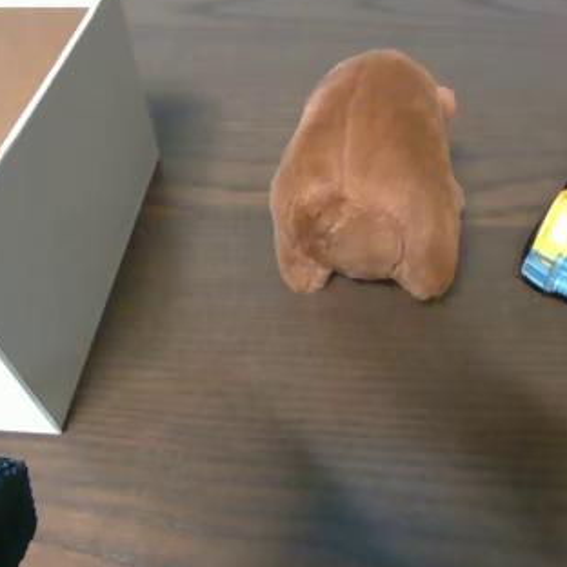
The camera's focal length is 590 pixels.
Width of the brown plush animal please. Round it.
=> 3 inches
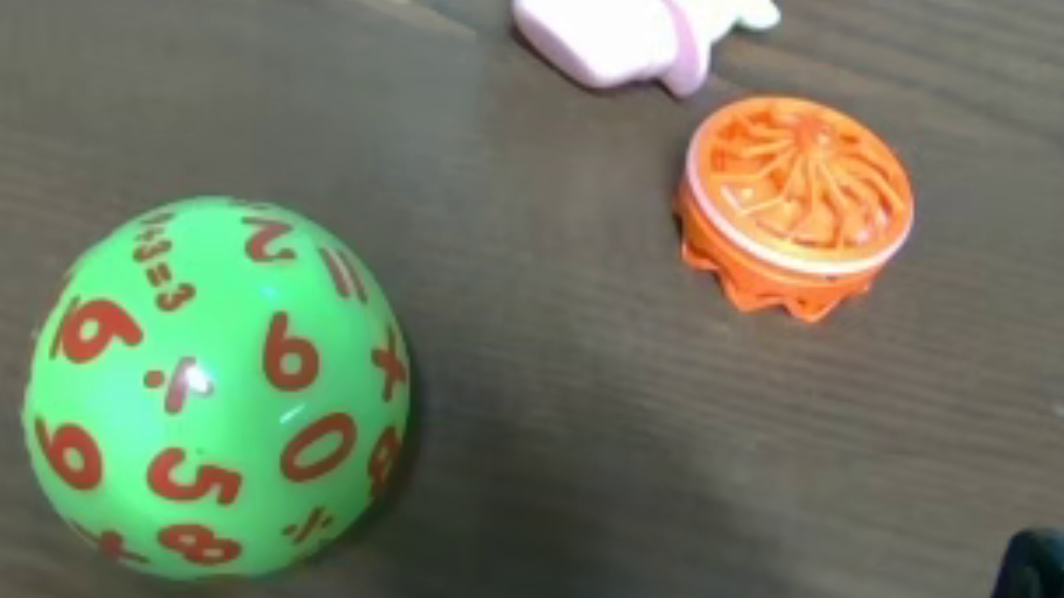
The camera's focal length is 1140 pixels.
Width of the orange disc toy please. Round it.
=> 2 inches
